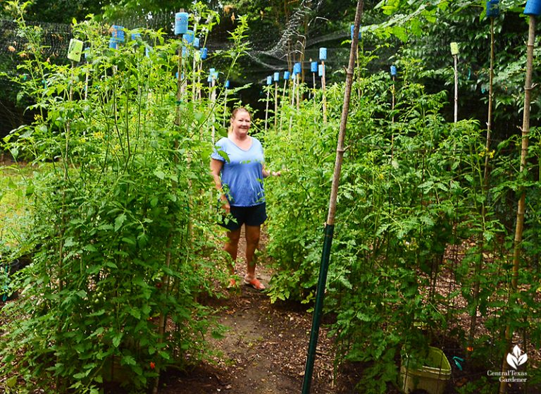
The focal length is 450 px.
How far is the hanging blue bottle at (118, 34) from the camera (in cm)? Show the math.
Edges: (117, 25), (118, 41)
Physical span ≈ 7.4 cm
Span in pixels = √((118 - 117)² + (41 - 25)²) = 16 px
Distance = focal length · physical span / span in pixels = 450 · 7.4 / 16 = 208.1 cm
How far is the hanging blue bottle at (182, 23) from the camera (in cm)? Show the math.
Edges: (182, 11), (180, 34)
Physical span ≈ 10.1 cm
Span in pixels = √((182 - 180)² + (34 - 11)²) = 23 px
Distance = focal length · physical span / span in pixels = 450 · 10.1 / 23 = 197.6 cm
